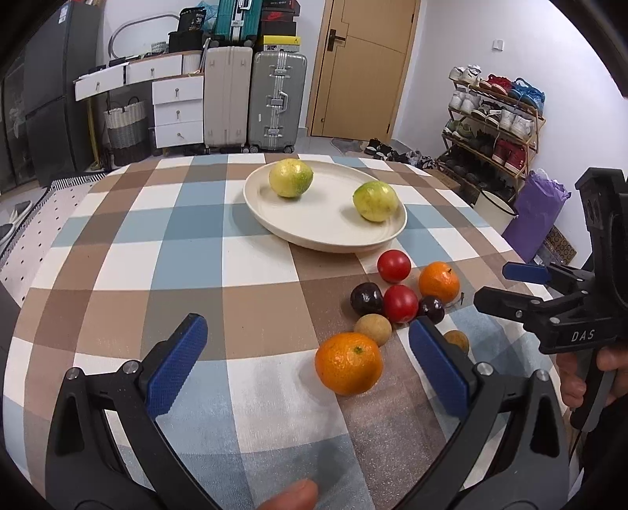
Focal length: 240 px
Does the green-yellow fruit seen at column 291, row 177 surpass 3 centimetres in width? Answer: yes
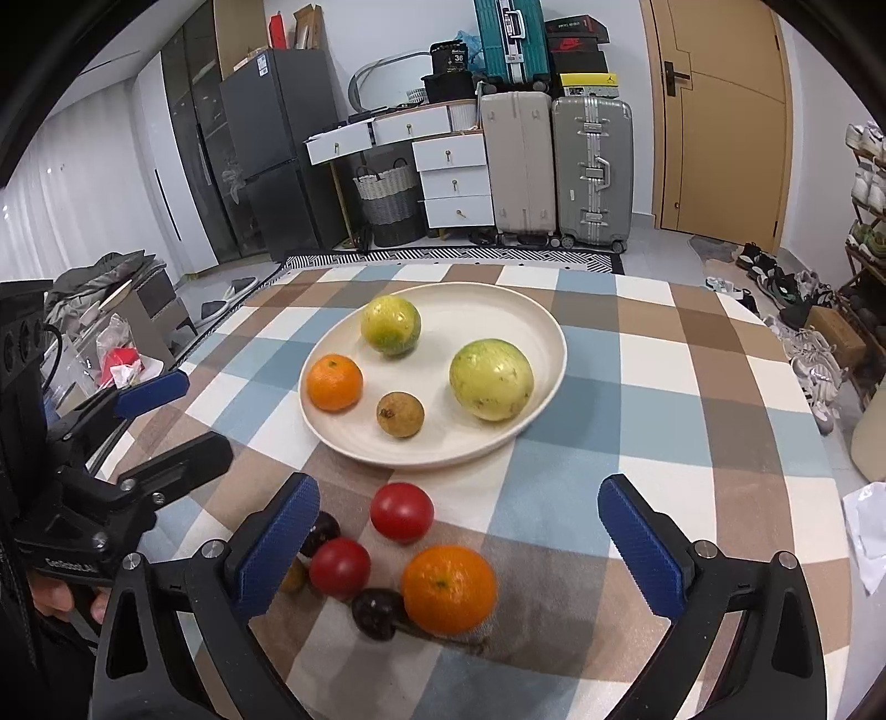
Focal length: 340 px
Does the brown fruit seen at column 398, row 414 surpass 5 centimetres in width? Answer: no
